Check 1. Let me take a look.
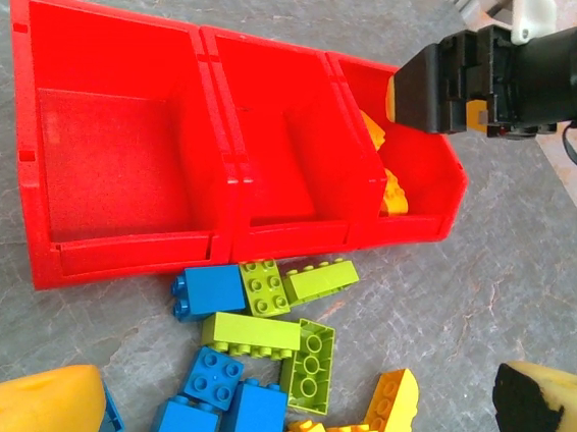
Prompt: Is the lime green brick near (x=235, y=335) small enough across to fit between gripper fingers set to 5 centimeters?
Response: yes

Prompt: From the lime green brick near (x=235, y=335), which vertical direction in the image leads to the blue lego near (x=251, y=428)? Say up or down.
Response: down

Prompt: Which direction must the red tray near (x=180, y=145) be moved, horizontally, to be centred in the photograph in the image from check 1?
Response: right

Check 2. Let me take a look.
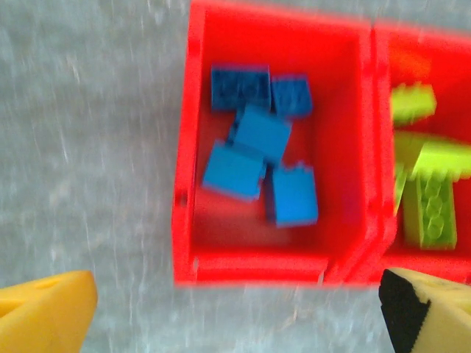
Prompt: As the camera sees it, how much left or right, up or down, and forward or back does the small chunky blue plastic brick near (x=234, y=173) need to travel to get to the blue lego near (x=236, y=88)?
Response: right 0.2 centimeters / up 6.8 centimeters / forward 2.6 centimeters

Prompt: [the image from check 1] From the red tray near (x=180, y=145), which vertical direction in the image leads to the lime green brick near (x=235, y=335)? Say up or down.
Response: down

